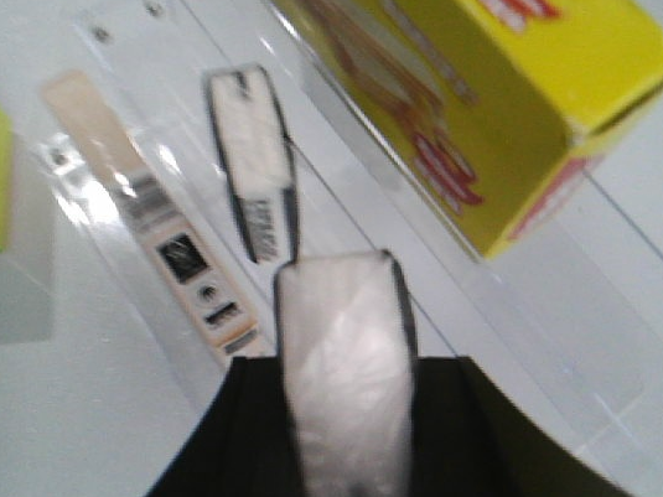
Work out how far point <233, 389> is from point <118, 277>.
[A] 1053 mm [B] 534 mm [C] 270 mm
[C]
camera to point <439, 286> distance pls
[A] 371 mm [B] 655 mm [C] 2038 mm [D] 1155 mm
[A]
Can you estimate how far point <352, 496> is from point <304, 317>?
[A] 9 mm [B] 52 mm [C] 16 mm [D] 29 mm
[D]
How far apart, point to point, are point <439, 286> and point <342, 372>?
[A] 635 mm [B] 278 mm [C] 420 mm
[B]
